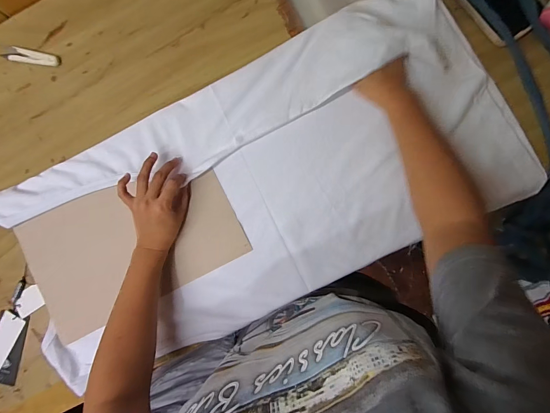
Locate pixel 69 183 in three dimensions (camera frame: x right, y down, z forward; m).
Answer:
(-0.318, -0.036, 0.480)

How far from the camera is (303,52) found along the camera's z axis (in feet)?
1.47

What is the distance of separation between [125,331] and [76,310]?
6.33 inches

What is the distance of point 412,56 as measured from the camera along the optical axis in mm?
423

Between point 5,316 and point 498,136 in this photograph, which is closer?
point 498,136

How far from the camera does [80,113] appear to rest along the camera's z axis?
49.9 cm

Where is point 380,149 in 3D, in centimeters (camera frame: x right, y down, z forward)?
(15.0, -8.1, 43.9)

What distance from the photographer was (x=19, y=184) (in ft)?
1.61

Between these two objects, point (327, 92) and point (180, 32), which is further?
point (180, 32)

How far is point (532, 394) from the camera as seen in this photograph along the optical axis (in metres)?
0.18

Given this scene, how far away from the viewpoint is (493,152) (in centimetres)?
43.1

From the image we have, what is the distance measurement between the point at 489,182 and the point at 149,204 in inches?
18.33

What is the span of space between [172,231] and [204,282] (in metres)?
0.09

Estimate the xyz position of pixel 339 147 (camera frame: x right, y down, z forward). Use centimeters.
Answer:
(9.3, -8.5, 44.6)

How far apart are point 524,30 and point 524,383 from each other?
0.46 metres

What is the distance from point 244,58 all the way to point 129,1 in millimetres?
214

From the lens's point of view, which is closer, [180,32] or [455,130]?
[455,130]

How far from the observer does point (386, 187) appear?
441mm

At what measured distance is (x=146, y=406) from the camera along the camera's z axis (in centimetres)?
35.7

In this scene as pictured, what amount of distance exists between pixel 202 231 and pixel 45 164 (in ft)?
0.93

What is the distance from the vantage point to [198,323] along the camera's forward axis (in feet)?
1.49
